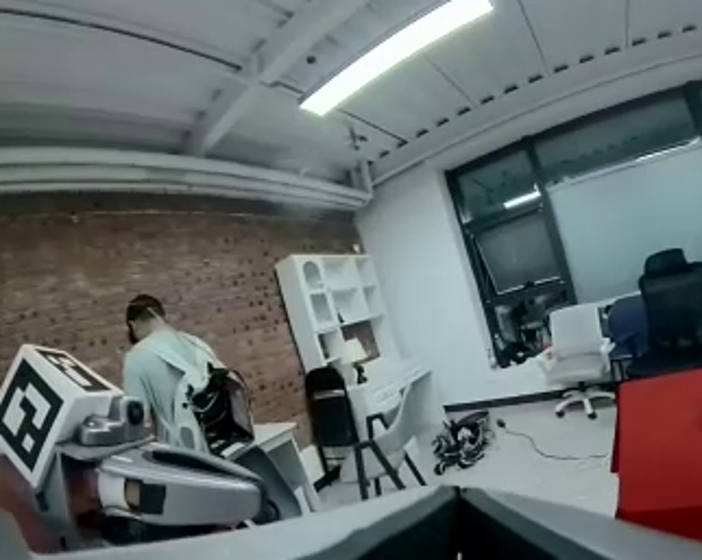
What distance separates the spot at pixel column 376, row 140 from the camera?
3.28 m
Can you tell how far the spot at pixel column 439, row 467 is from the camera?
2.06 m
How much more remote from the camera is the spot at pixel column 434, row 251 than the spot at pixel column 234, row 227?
0.45 m
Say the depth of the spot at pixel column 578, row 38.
1.96 m
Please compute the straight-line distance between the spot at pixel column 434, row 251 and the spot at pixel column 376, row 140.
1.27 m
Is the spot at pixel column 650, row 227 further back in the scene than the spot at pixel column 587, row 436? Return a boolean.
true
